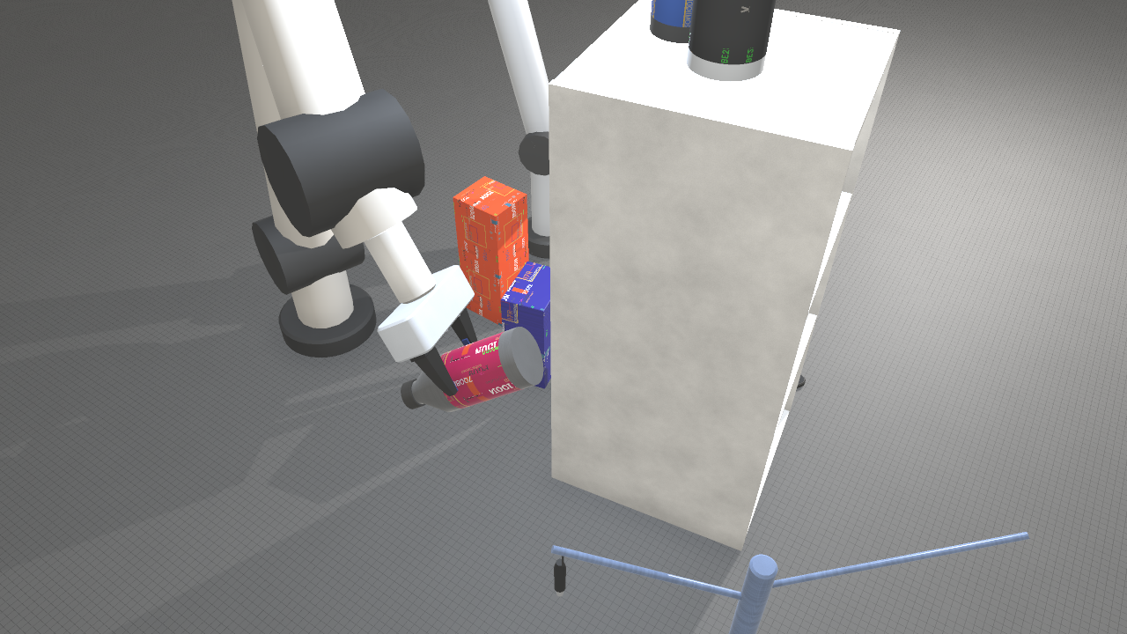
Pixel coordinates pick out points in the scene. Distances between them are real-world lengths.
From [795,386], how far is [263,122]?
73.6 cm

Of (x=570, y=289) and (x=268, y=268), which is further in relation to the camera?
(x=268, y=268)

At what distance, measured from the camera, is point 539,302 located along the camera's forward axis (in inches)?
41.74

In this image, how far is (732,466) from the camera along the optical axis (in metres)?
0.869

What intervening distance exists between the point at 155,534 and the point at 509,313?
505 mm

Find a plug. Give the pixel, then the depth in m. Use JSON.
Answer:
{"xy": [559, 578], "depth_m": 0.636}

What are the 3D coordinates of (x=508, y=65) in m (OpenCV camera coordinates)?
(-0.080, -0.366, 1.178)

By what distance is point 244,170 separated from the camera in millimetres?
1572

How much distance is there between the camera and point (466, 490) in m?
1.019

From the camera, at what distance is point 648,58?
71.2cm

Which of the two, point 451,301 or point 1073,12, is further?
point 1073,12

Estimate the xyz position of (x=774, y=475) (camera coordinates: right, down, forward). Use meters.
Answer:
(0.271, 0.203, 1.038)

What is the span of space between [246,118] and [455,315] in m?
1.157

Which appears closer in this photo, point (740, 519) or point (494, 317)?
point (740, 519)

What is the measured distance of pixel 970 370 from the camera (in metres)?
1.179

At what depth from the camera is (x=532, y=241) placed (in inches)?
53.25

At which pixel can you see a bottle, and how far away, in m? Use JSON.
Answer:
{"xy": [481, 372], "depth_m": 0.793}

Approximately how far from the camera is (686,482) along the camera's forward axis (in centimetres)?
92.1

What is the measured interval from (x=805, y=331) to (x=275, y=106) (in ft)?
2.168
